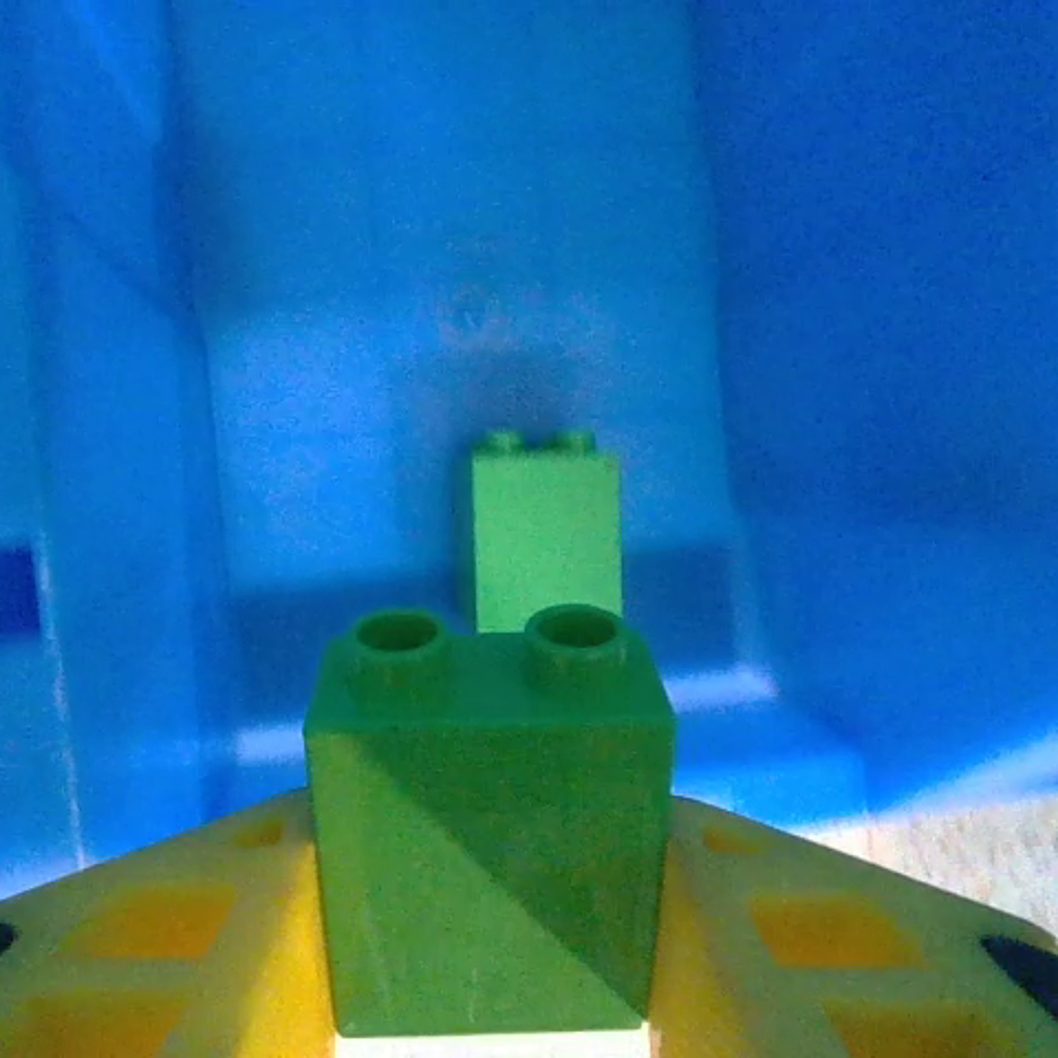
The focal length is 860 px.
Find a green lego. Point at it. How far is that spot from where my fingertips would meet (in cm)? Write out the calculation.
Where the fingertips would meet: pixel (492, 843), depth ~ 9.3 cm
Green lego: pixel (492, 770), depth ~ 7.4 cm
Forward = object depth - fingertip depth = 7.4 - 9.3 = -1.9 cm
Right of the fingertips ~ 0.0 cm
Down from the fingertips ~ -1.3 cm
Straight-line distance = sqrt(forward**2 + right**2 + down**2) = sqrt((-1.9)**2 + 0.0**2 + (-1.3)**2) = 2.3 cm
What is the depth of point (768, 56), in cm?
18.4
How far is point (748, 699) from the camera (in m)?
0.214
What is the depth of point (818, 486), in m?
0.182
